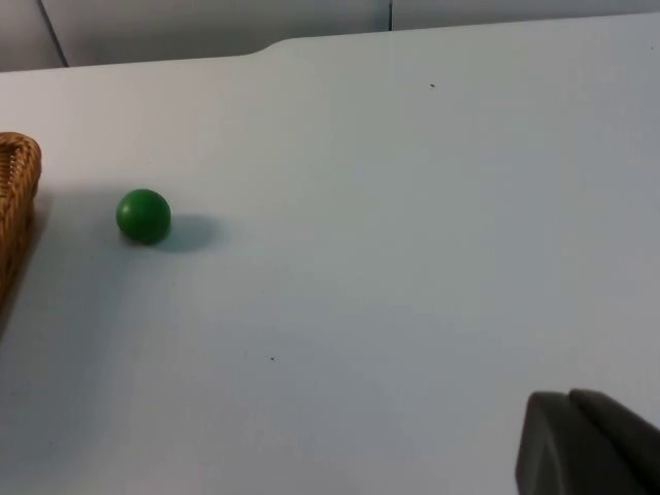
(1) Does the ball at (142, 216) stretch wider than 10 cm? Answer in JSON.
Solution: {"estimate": false}
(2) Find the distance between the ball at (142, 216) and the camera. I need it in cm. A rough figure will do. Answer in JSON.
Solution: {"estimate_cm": 50}
